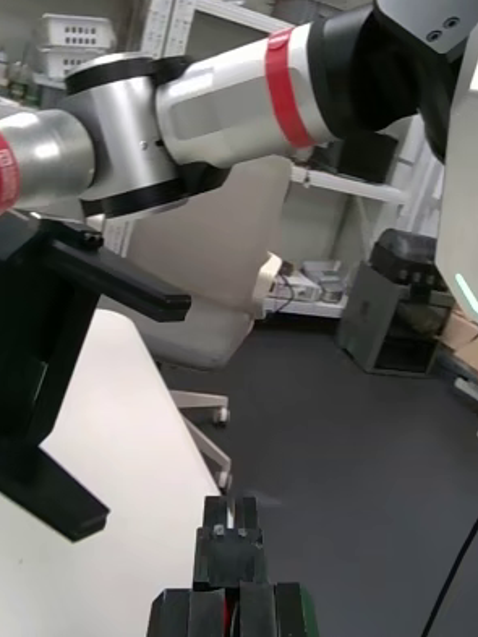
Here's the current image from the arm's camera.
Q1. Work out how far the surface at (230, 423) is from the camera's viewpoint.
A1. 274.1 cm

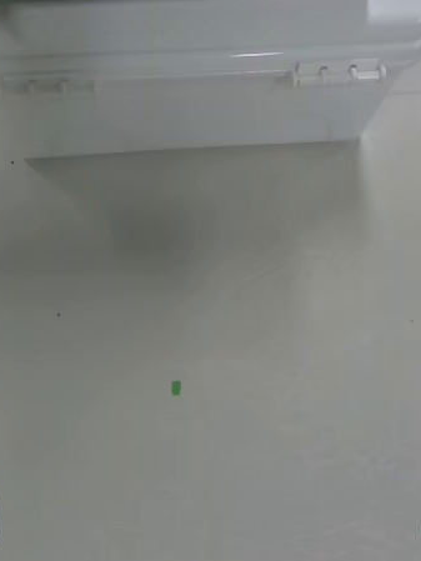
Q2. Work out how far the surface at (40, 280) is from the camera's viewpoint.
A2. 30.5 cm

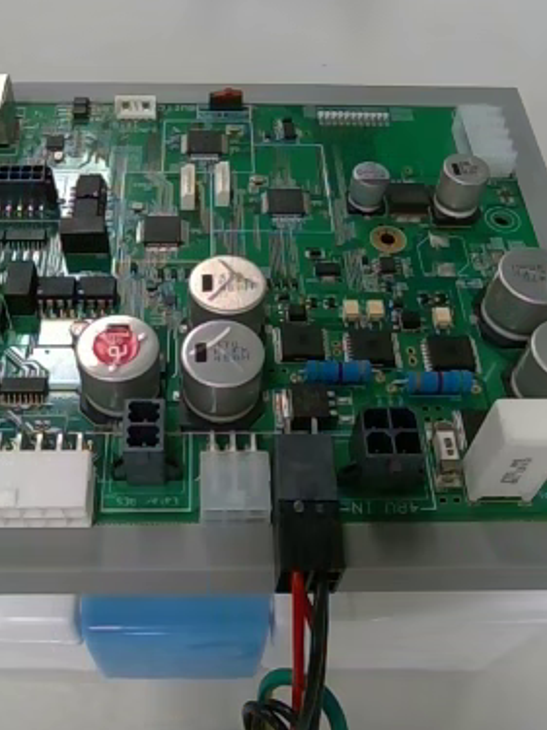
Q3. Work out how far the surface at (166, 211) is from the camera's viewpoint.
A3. 21.1 cm

